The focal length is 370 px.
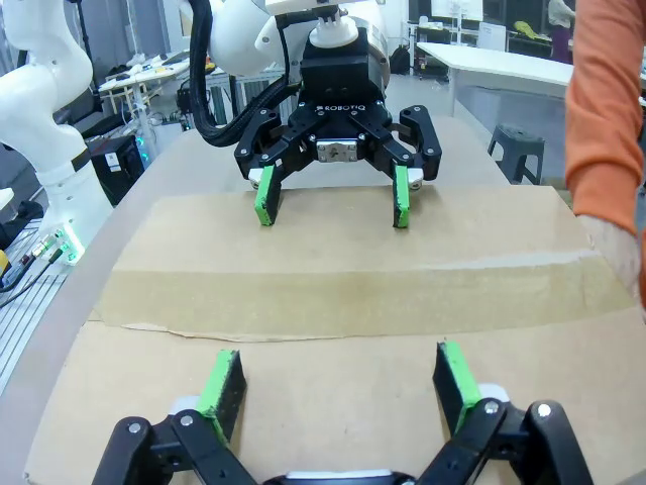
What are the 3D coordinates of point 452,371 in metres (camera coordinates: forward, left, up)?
(0.114, -0.044, -0.041)

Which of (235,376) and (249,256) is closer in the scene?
(235,376)

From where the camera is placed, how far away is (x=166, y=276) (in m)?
0.216

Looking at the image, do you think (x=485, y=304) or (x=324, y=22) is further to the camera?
(x=324, y=22)

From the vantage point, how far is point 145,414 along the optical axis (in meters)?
0.131

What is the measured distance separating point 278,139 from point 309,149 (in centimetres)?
2.9

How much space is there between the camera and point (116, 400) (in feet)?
0.442

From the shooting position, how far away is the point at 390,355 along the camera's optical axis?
15.1 centimetres

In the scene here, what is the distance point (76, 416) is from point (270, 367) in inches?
3.76

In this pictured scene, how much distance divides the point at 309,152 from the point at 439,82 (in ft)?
14.508

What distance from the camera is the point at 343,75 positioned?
0.250 meters

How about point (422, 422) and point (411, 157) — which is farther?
point (411, 157)

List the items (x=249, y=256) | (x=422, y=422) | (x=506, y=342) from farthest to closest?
(x=249, y=256) → (x=506, y=342) → (x=422, y=422)

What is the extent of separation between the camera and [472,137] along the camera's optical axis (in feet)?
1.982

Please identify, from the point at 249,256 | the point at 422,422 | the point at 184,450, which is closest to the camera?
the point at 184,450

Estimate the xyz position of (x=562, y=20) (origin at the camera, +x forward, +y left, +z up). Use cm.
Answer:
(358.2, -334.7, 322.5)

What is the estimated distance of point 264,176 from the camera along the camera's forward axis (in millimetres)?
249

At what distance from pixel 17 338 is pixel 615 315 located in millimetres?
776

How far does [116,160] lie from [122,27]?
3345 mm

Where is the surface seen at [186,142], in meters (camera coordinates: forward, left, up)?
(0.664, 0.271, 0.213)

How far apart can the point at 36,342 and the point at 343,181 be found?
1.435 ft

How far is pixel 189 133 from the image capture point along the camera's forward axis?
27.63 inches

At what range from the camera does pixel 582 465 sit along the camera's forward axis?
66mm
